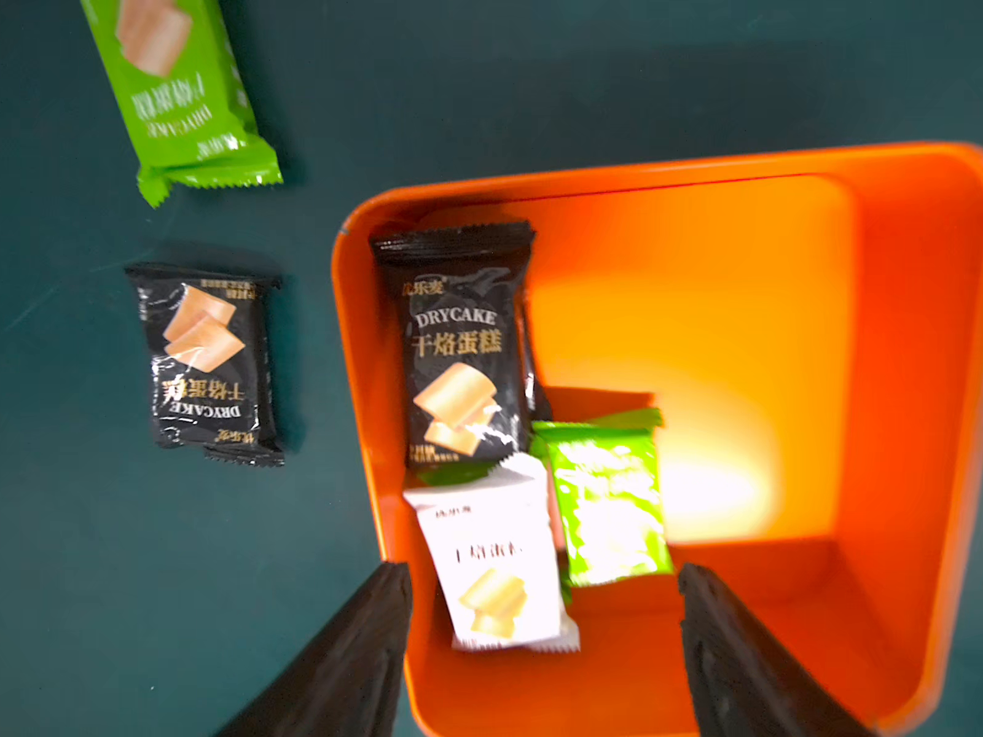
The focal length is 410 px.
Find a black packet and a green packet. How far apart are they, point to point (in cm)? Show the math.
Black packet: at (201, 311), depth ≈ 16.1 cm
Green packet: at (164, 47), depth ≈ 14.3 cm
Difference in the image plane ≈ 8.4 cm
Depth difference = 16.1 - 14.3 = 1.8 cm
Straight-line distance = √(difference in the image plane² + depth difference²) = √(8.4² + 1.8²) = 8.6 cm
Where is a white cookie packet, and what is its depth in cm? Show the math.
Location: (483, 520)
Edge pixels: (474, 481), (528, 646)
Size in pixels = √((528 - 474)² + (646 - 481)²) = 174 px
Real size ≈ 6.8 cm
Depth = focal length × real size / size in pixels = 410 × 6.8 / 174 = 16.0 cm
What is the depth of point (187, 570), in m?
0.21
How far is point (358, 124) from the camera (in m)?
0.16
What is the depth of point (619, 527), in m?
0.17
